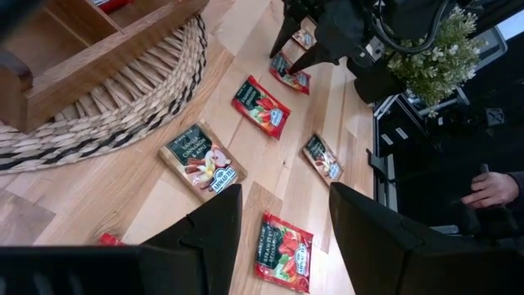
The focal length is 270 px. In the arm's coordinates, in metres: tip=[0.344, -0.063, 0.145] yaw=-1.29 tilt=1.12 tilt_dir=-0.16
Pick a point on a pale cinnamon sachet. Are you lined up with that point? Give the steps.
Pale cinnamon sachet: at (202, 160)
Going straight down, the gripper lands at: (151, 257)
Error right in the picture ~ 0.023 m
Error up in the picture ~ 0.090 m
Picture right, in the arm's axes = (cos(yaw), sin(yaw)) = (cos(-1.29), sin(-1.29)) = (0.277, -0.961)
Picture up, in the arm's axes = (-sin(yaw), cos(yaw)) = (0.961, 0.277)
Move = error right * picture right + error up * picture up = 0.023 * (0.277, -0.961) + 0.090 * (0.961, 0.277) = (0.093, 0.003) m
New position = tip + move = (0.344, -0.063) + (0.093, 0.003) = (0.437, -0.060) m
Distance to move = sqrt(0.093**2 + 0.003**2) = 0.093 m
Lined up (within 0.02 m)? 0.093 >= 0.02, so no
